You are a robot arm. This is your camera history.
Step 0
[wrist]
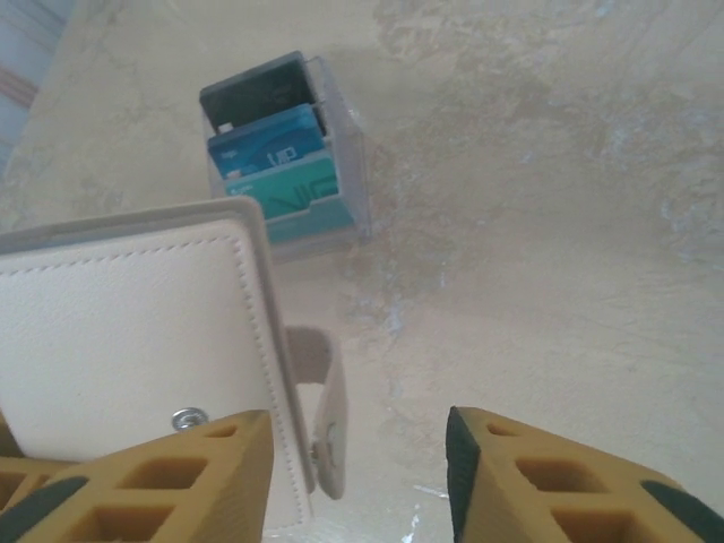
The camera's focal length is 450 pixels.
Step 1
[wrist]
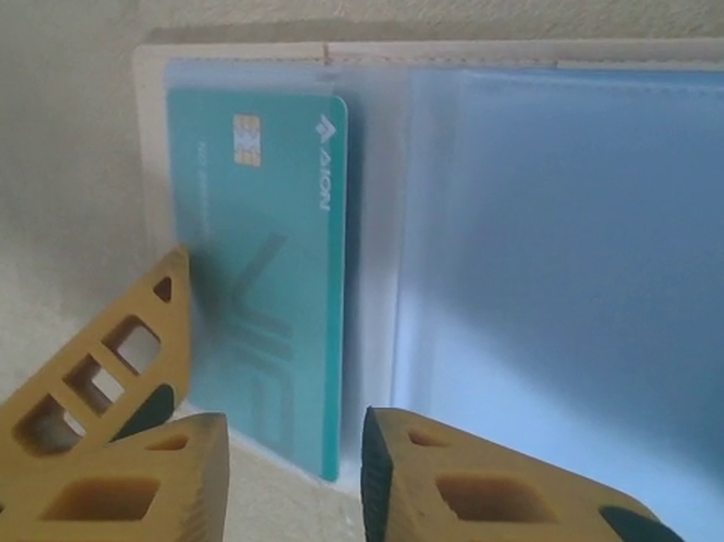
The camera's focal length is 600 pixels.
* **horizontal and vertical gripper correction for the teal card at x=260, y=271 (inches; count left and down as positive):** (+0.4, -0.1)
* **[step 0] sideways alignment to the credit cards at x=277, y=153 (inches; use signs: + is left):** +2.4
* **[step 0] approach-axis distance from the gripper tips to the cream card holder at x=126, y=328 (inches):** 0.7
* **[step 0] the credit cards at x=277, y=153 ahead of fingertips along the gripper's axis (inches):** 9.9
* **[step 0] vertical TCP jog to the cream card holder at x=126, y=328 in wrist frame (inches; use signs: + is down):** -0.5
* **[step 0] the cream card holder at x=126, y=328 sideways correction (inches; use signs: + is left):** +2.2
